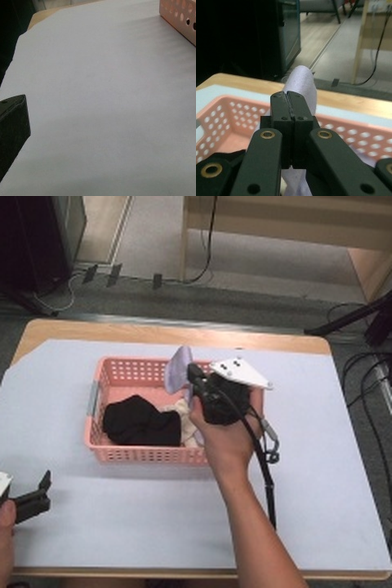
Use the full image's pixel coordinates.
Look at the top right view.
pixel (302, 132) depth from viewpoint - 0.3 feet
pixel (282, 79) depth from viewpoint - 5.3 feet
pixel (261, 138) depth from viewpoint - 0.2 feet
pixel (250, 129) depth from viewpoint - 1.0 feet
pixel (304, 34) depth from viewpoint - 8.6 feet
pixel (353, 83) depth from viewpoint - 5.2 feet
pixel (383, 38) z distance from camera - 4.1 feet
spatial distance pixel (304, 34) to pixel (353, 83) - 4.5 feet
